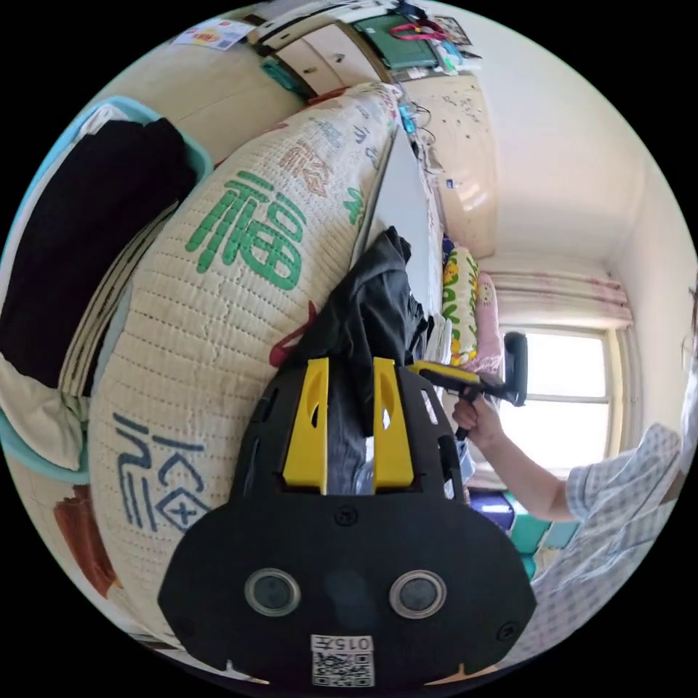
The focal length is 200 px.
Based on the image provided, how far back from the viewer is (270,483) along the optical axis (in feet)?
0.188

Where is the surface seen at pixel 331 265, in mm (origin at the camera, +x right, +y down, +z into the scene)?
(-22, -99, 209)

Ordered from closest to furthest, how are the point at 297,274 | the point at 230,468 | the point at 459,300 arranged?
the point at 230,468 < the point at 297,274 < the point at 459,300

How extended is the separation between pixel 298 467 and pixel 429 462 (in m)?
0.047

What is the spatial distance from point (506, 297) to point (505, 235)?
28.83 inches

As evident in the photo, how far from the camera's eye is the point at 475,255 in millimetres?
1972

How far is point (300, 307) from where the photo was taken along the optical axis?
16.6cm

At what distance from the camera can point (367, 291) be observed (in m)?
0.225

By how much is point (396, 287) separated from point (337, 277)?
96mm

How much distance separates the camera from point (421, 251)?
60.5 cm

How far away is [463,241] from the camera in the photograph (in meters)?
1.850

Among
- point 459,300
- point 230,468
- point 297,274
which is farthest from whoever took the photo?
point 459,300

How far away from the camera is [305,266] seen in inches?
6.73

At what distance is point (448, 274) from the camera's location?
1.443 metres

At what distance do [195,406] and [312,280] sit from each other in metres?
0.140

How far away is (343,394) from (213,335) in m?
0.134

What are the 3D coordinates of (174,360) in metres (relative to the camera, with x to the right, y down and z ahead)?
(-0.100, 0.002, 0.089)

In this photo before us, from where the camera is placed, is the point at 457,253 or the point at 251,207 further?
the point at 457,253

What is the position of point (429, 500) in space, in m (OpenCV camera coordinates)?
(0.023, 0.042, 0.048)

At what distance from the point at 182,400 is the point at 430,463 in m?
0.128

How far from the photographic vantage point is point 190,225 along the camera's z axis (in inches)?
3.80

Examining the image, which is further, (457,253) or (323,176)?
(457,253)
